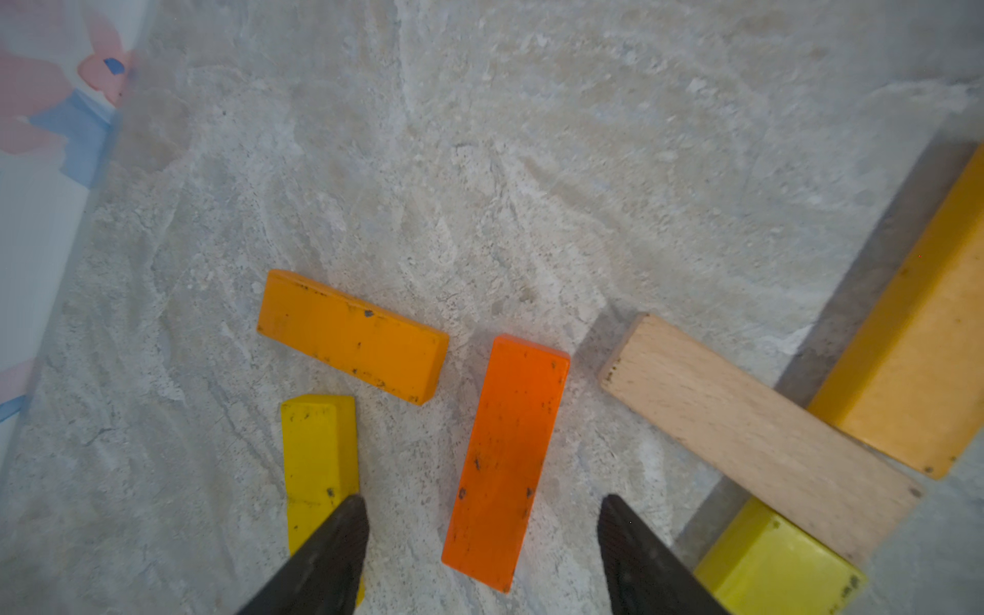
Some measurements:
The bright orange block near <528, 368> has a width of 1.1 in.
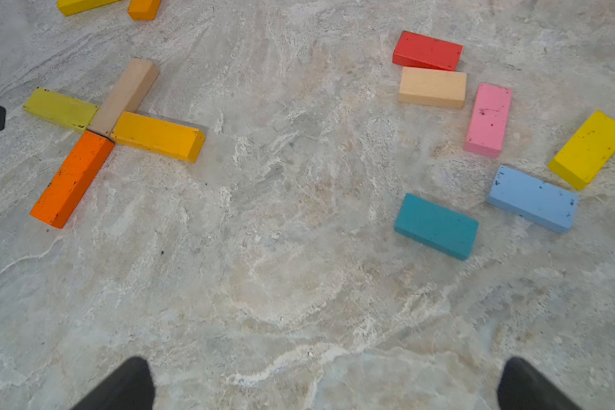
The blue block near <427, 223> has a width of 1.2 in.
